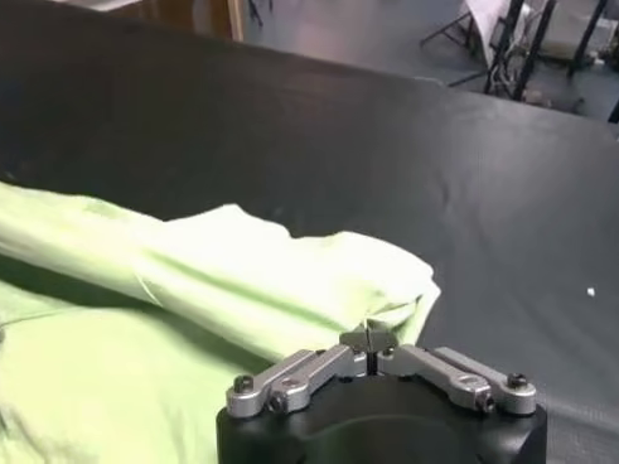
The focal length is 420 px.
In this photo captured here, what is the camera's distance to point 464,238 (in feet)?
1.068

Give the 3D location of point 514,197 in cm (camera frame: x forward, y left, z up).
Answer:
(36.8, -19.0, 3.2)

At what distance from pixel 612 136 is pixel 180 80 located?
521 millimetres

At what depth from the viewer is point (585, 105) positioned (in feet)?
7.871

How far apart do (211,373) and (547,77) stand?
3.165 m

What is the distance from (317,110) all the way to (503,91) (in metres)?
2.131

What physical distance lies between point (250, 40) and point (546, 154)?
2843 millimetres

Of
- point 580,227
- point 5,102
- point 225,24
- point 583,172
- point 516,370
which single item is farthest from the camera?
point 225,24

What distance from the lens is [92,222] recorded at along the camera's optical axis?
0.260 metres

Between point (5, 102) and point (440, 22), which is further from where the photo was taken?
point (440, 22)

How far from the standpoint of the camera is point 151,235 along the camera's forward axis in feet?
0.839

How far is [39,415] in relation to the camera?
24.3cm

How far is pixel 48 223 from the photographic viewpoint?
258 mm

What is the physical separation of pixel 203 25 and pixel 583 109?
7.445ft

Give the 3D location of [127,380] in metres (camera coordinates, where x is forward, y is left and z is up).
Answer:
(0.237, 0.100, -0.082)

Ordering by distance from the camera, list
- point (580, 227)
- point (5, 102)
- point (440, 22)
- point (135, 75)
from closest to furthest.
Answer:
point (580, 227)
point (5, 102)
point (135, 75)
point (440, 22)

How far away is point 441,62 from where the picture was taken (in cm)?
279.7

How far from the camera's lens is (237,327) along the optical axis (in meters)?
0.255

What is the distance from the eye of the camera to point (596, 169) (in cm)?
40.7

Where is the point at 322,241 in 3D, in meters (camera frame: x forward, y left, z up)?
(0.291, -0.009, -0.007)

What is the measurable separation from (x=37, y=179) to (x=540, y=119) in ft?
1.747

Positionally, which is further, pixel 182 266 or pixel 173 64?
pixel 173 64
